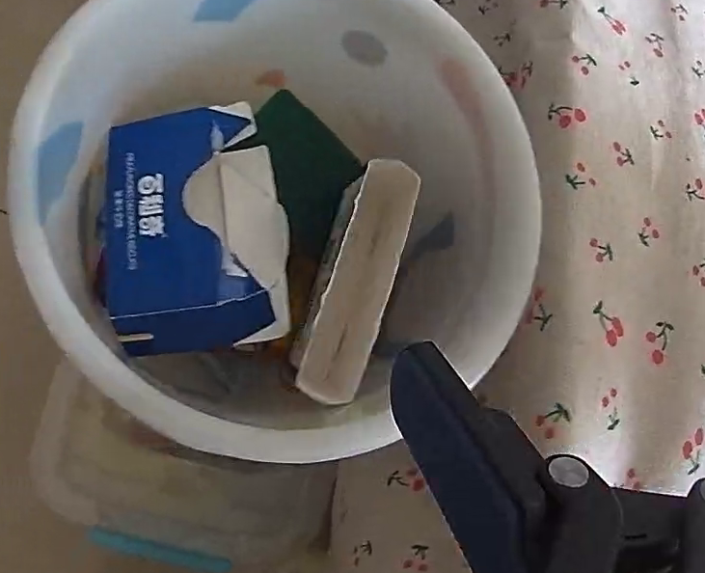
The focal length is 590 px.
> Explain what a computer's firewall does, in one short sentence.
A firewall filters network traffic to block unwanted connections.
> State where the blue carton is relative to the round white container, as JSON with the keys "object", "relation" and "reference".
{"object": "blue carton", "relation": "in", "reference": "round white container"}
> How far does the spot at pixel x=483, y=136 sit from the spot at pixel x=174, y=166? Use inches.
5.0 inches
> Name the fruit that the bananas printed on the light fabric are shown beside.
The printed fruit are cherries, not bananas.
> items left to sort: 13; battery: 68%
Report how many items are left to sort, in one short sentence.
There are 13 items left to sort.
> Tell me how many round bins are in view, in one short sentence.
There is one round bin in view.
